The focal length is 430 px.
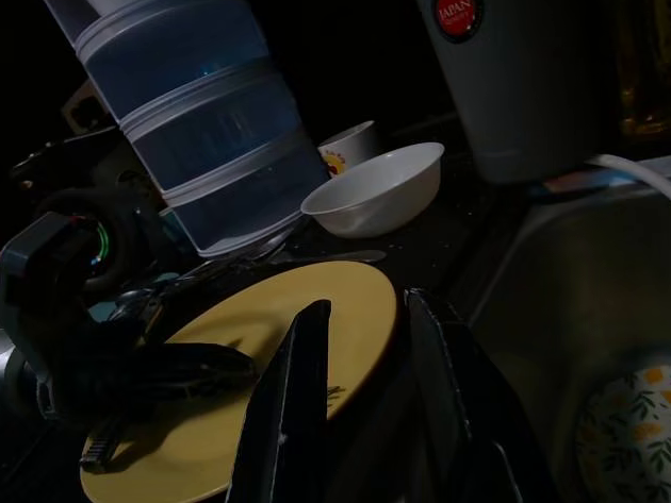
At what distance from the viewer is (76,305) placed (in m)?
0.26

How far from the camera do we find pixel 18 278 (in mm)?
221

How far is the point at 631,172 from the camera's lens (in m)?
0.35

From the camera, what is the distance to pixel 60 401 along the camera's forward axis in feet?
0.81

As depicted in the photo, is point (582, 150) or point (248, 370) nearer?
point (248, 370)

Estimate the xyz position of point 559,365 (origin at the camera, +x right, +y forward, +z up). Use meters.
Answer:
(0.202, 0.384, -0.103)

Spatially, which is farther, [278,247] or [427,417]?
[278,247]

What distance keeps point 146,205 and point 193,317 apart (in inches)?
10.70

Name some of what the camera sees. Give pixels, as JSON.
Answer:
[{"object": "yellow plate", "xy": [347, 304]}]

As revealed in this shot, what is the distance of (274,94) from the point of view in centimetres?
57.6

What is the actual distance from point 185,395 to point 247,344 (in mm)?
66

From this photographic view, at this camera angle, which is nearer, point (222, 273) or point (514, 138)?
point (514, 138)

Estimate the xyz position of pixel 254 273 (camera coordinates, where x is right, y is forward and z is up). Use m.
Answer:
(-0.091, 0.472, -0.024)

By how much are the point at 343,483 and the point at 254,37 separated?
22.13 inches

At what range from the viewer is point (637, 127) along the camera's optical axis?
0.36 m

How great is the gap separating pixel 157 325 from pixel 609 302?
44.6 cm

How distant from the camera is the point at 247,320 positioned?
0.36 m

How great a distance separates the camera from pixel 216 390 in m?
0.28
